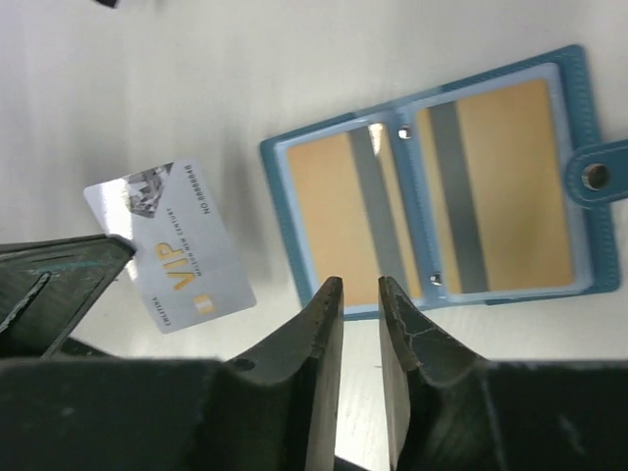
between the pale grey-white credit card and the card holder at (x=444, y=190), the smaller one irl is the pale grey-white credit card.
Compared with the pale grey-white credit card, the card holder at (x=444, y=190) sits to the right in the photo.
